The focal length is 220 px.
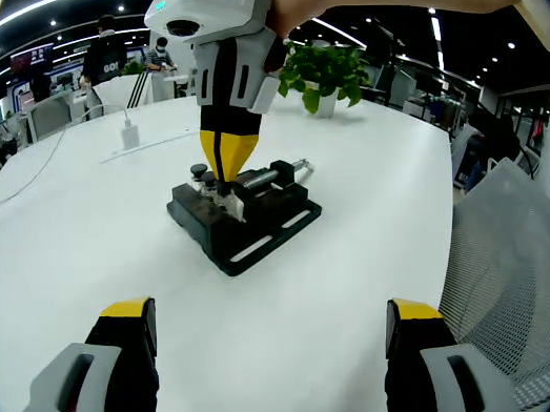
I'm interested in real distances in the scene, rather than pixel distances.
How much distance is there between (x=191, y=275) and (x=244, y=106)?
0.493 ft

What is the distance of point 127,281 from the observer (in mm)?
166

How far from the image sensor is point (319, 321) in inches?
6.38

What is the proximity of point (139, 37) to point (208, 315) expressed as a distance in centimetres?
636.5

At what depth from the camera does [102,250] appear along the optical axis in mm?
187

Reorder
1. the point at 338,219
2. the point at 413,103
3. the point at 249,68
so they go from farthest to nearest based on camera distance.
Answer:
1. the point at 413,103
2. the point at 338,219
3. the point at 249,68

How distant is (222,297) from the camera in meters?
0.172

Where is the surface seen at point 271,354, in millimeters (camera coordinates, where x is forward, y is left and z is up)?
(136, 1, -108)

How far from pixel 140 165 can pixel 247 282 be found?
0.310m

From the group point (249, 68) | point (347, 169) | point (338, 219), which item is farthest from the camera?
point (347, 169)

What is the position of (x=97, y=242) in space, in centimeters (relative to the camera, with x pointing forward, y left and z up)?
(19.5, 20.5, -4.2)

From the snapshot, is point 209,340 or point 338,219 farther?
point 338,219

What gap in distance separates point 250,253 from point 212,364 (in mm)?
110

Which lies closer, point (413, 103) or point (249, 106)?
point (249, 106)

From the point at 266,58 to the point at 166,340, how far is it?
217mm

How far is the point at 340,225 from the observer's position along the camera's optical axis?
0.266 meters

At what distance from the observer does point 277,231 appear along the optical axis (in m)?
0.239

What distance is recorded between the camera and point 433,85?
3258 mm

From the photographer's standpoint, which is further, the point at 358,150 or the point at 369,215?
the point at 358,150

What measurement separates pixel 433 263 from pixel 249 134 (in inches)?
10.24

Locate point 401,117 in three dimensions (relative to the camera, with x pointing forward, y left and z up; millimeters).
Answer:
(1253, -861, 602)

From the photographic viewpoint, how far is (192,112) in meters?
0.688

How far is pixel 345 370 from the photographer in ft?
0.414
